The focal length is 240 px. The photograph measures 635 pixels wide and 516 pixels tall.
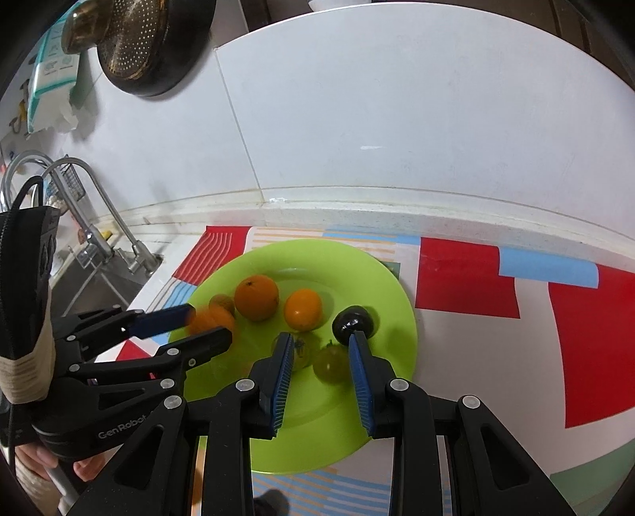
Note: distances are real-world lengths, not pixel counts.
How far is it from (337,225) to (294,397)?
0.176 metres

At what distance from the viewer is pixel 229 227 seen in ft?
1.020

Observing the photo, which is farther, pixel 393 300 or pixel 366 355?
pixel 393 300

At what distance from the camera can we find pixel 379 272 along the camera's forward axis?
204mm

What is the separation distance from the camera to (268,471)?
11.1cm

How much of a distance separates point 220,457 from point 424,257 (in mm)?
222

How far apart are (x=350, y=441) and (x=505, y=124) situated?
10.35 inches

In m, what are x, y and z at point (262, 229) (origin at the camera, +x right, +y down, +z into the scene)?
(-0.071, -0.053, 0.288)

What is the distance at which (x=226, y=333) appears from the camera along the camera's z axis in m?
0.148

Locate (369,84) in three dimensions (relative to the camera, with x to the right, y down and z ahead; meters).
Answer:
(0.040, -0.154, 0.154)

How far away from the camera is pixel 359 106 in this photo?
0.173m

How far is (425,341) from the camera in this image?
17.3 centimetres

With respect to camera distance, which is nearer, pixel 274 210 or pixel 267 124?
pixel 267 124

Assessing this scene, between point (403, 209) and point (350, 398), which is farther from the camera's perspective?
point (403, 209)

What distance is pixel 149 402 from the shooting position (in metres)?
0.068

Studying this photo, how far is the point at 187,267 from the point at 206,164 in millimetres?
137

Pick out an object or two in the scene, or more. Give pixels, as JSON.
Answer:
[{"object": "dark pan", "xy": [150, 47]}]

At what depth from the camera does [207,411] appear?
6.2 centimetres
